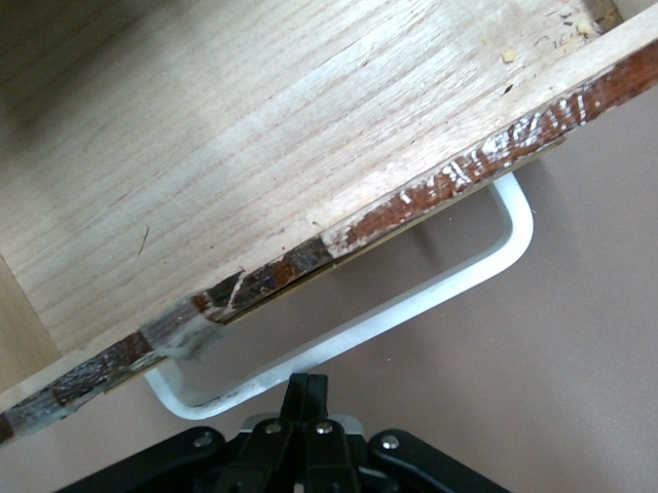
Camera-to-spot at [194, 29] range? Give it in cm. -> 18.3 cm or so.
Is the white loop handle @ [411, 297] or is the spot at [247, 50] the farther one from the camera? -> the spot at [247, 50]
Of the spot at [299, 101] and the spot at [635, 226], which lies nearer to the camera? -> That's the spot at [299, 101].
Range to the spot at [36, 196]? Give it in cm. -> About 20.7 cm from the camera.
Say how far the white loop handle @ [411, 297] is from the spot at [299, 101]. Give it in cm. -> roughly 10.0 cm
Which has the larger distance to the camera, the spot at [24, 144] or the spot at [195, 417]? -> The spot at [24, 144] lies farther out.
